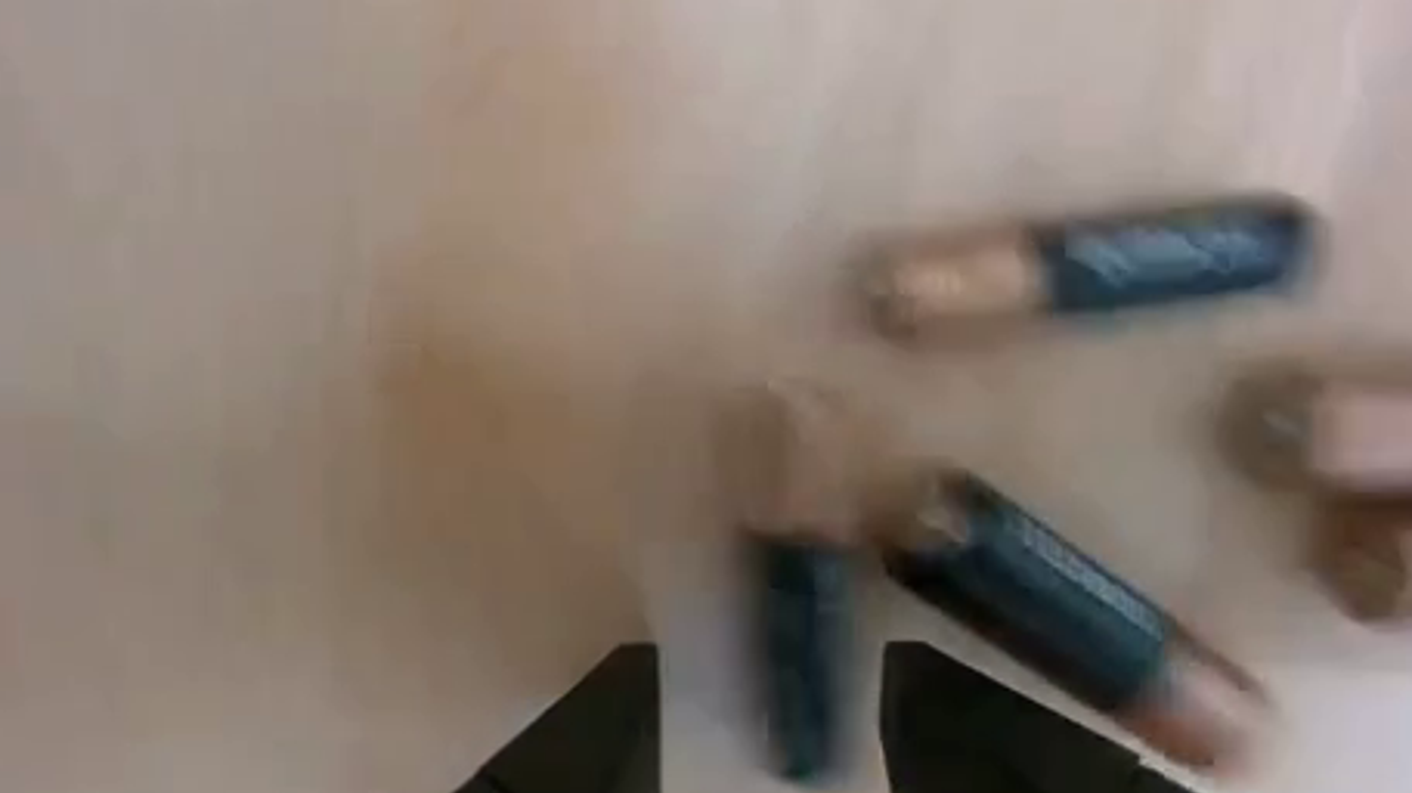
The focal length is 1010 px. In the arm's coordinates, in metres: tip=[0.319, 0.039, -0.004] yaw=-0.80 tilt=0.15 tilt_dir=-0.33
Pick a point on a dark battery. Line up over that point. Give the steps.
Dark battery: at (1407, 429)
Where the gripper would land: (768, 682)
Offset right in the picture ≈ 0.058 m
Offset up in the picture ≈ 0.029 m
Picture right, in the arm's axes = (cos(yaw), sin(yaw)) = (cos(-0.80), sin(-0.80)) = (0.697, -0.717)
Picture up, in the arm's axes = (-sin(yaw), cos(yaw)) = (0.717, 0.697)
Move = offset right × picture right + offset up × picture up = 0.058 × (0.697, -0.717) + 0.029 × (0.717, 0.697) = (0.061, -0.021) m
New position = tip + move = (0.319, 0.039) + (0.061, -0.021) = (0.380, 0.018) m
Length of the move = √(0.061² + (-0.021)²) = 0.065 m
Lined up to begin with (within 0.02 m)? 0.065 ≥ 0.02, so no
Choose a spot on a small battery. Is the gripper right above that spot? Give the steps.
Small battery: at (973, 283)
Where the gripper would land: (768, 682)
Offset right in the picture ≈ 0.016 m
Offset up in the picture ≈ 0.043 m
Picture right, in the arm's axes = (cos(yaw), sin(yaw)) = (cos(-0.80), sin(-0.80)) = (0.697, -0.717)
Picture up, in the arm's axes = (-sin(yaw), cos(yaw)) = (0.717, 0.697)
Move = offset right × picture right + offset up × picture up = 0.016 × (0.697, -0.717) + 0.043 × (0.717, 0.697) = (0.042, 0.018) m
New position = tip + move = (0.319, 0.039) + (0.042, 0.018) = (0.361, 0.057) m
Length of the move = √(0.042² + 0.018²) = 0.046 m
Lined up (within 0.02 m)? 0.046 ≥ 0.02, so no
